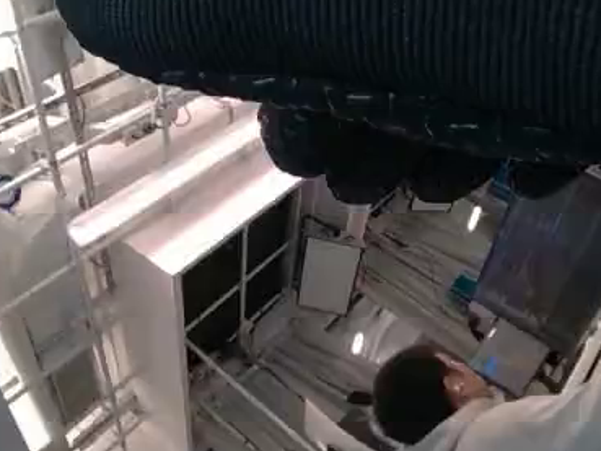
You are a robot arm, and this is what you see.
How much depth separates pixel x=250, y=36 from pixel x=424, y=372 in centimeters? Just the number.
110.2
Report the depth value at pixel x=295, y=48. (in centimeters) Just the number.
7.6
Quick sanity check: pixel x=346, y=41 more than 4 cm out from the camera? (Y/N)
Y
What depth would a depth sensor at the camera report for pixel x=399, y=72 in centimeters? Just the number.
7.0
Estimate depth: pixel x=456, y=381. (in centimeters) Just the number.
116.1
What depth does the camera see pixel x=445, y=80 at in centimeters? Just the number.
6.8
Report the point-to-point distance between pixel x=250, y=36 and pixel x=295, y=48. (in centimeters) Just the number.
0.6
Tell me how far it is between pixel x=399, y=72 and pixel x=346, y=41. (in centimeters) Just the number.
0.7
